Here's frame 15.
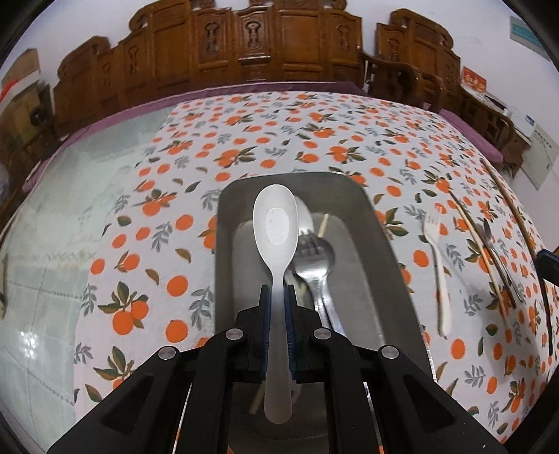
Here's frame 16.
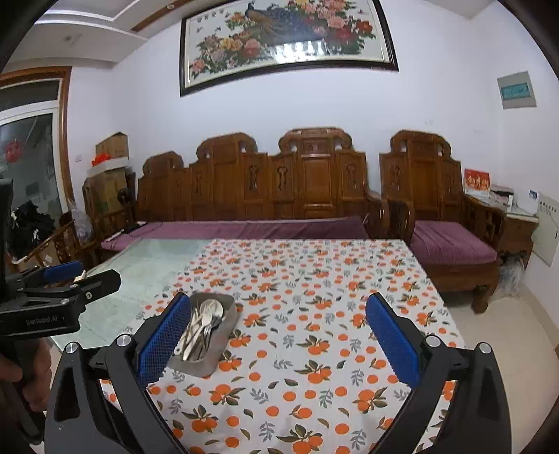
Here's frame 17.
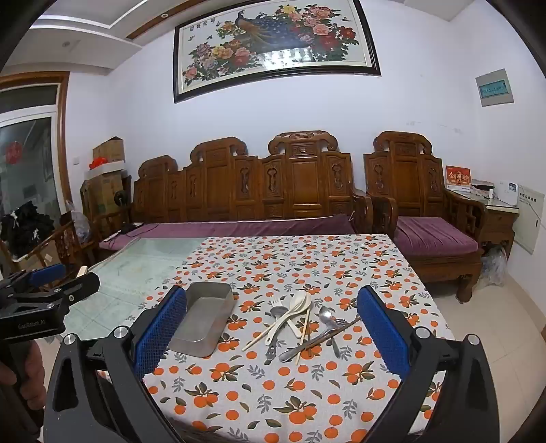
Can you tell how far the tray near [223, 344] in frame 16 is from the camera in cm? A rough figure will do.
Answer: I'd say 40 centimetres.
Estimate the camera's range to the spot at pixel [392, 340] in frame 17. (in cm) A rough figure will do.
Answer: It's 7 centimetres away.
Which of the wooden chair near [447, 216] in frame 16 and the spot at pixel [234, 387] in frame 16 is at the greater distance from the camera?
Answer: The wooden chair near [447, 216] in frame 16, by depth.
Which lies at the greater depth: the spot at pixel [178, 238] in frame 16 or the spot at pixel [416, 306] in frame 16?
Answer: My answer is the spot at pixel [178, 238] in frame 16.
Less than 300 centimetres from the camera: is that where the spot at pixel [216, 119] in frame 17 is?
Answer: Yep
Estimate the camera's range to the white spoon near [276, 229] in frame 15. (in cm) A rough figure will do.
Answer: 15 centimetres or so.
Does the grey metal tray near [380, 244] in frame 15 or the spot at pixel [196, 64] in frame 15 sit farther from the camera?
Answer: The spot at pixel [196, 64] in frame 15 is the farther one.
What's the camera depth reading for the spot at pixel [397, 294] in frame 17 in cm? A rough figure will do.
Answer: Roughly 47 centimetres from the viewpoint.
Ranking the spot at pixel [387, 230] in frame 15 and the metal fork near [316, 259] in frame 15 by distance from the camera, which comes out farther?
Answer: The spot at pixel [387, 230] in frame 15 is further.
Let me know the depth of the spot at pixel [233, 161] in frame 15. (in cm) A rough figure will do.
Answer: About 29 centimetres.
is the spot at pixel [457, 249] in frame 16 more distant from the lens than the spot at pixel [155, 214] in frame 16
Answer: Nope
